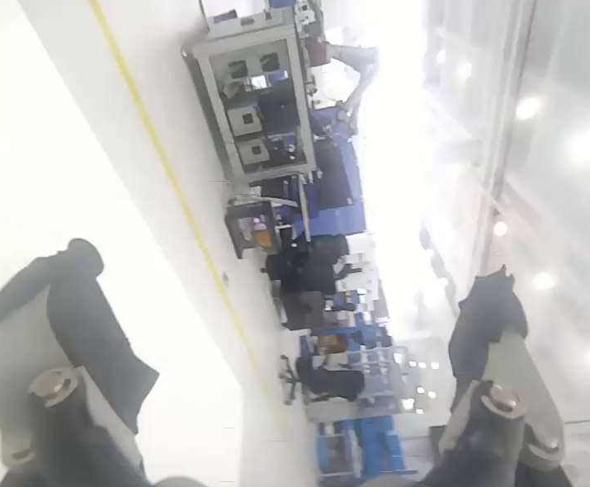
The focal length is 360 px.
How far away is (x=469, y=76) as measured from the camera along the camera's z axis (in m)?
6.04

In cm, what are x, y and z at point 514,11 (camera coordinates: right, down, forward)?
(287.3, -299.4, 503.7)

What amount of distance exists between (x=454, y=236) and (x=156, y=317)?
6.65m

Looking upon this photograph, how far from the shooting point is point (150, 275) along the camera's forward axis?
56.0 centimetres

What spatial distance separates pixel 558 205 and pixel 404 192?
217.0 cm

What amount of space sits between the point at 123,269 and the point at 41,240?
13.4 centimetres

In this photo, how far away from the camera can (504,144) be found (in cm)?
554.3

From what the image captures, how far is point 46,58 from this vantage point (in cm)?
43.7

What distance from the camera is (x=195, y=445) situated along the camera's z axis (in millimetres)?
595

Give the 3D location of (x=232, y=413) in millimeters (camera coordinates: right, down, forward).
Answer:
(-137, 375, 777)

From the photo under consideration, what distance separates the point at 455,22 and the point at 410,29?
30.41 inches

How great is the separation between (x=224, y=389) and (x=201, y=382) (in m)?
0.12

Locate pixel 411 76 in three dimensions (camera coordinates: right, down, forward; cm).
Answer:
(208.7, -295.0, 680.9)

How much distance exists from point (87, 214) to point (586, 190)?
5.50m

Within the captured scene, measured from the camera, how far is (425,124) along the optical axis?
6.64 m

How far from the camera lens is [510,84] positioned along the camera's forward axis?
525.9cm

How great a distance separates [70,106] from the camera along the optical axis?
0.46 m

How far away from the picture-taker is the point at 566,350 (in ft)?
16.20
